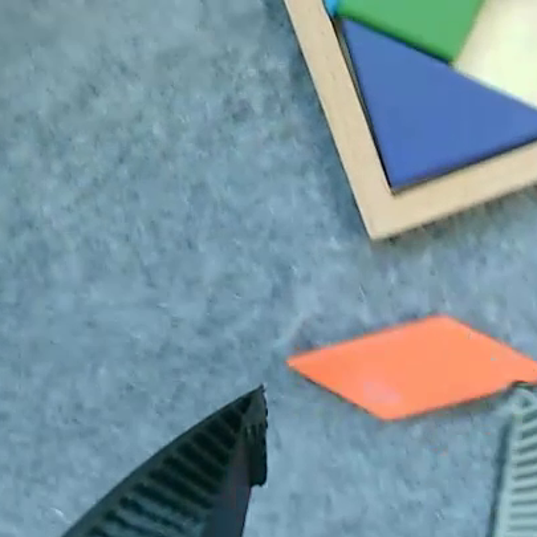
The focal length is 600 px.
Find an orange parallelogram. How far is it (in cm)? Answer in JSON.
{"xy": [415, 367], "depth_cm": 16.8}
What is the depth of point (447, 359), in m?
0.166
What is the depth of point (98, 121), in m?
0.183
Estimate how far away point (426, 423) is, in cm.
18.1
